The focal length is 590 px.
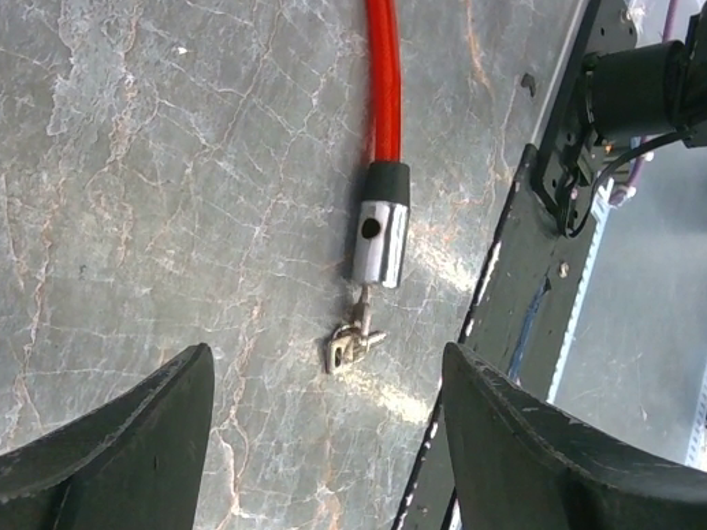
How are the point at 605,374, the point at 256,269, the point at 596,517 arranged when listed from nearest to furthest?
the point at 596,517 → the point at 256,269 → the point at 605,374

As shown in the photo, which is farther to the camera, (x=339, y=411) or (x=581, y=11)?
(x=581, y=11)

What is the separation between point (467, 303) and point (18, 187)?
0.254 metres

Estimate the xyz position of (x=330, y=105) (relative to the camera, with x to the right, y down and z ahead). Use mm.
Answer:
(-11, -75, 280)

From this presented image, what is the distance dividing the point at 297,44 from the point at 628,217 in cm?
37.9

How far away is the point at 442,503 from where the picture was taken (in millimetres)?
353

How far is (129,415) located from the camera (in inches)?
3.81

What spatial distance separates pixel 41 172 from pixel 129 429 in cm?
13.4

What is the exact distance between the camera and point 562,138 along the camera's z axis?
1.385 feet

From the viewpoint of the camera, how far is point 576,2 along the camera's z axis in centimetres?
45.0

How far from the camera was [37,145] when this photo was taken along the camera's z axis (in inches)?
7.48

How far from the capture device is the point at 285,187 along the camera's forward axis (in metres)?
0.263

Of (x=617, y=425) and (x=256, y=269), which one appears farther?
(x=617, y=425)

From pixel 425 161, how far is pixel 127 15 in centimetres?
17.4

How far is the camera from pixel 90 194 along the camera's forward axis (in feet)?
0.665

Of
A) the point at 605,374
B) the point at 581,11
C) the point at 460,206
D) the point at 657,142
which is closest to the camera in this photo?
the point at 460,206

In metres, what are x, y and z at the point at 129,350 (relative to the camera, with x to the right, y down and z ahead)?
(-0.083, 0.032, 0.214)

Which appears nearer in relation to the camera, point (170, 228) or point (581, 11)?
point (170, 228)

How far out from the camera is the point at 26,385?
189mm

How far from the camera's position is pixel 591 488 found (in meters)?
0.065

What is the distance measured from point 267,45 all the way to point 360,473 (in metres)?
0.211

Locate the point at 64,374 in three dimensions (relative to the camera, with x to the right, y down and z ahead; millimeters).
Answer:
(-99, 38, 198)

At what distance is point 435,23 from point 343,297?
0.164m
